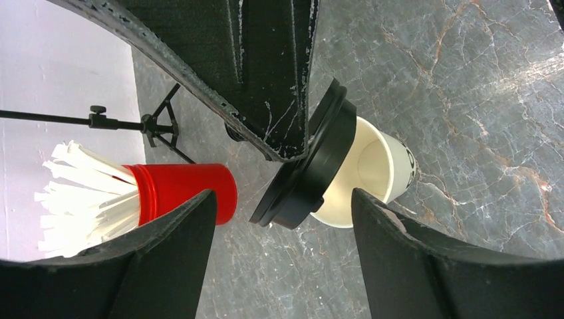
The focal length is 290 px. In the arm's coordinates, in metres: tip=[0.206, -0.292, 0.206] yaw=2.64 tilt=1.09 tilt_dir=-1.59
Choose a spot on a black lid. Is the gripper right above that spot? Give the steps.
Black lid: pixel (292, 199)
Spot straight below the gripper: (282, 196)
Gap right in the picture ≈ 0.019 m
Gap up in the picture ≈ 0.000 m
Picture right, in the arm's axes = (cos(yaw), sin(yaw)) = (cos(2.64), sin(2.64)) = (-0.877, 0.481)
Picture up, in the arm's axes = (-sin(yaw), cos(yaw)) = (-0.481, -0.877)
Move = gap right × picture right + gap up × picture up = 0.019 × (-0.877, 0.481) + 0.000 × (-0.481, -0.877) = (-0.017, 0.009) m
Goal = tip + move = (0.206, -0.292) + (-0.017, 0.009) = (0.189, -0.283) m
Distance to move = √((-0.017)² + 0.009²) = 0.019 m
Lined up (within 0.02 m)? 0.019 < 0.02, so yes
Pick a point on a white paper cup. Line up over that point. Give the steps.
White paper cup: pixel (376, 169)
Spot straight below the gripper: (282, 196)
Gap right in the picture ≈ -0.034 m, after correcting for the viewing angle (in raw pixels, the point is right of the landing spot)
Gap up in the picture ≈ 0.011 m
Picture right, in the arm's axes = (cos(yaw), sin(yaw)) = (cos(2.64), sin(2.64)) = (-0.877, 0.481)
Picture up, in the arm's axes = (-sin(yaw), cos(yaw)) = (-0.481, -0.877)
Move = gap right × picture right + gap up × picture up = -0.034 × (-0.877, 0.481) + 0.011 × (-0.481, -0.877) = (0.025, -0.026) m
Goal = tip + move = (0.206, -0.292) + (0.025, -0.026) = (0.231, -0.318) m
Distance to move = √(0.025² + (-0.026)²) = 0.036 m
Lined up before the move (within 0.02 m)? 0.036 ≥ 0.02, so no
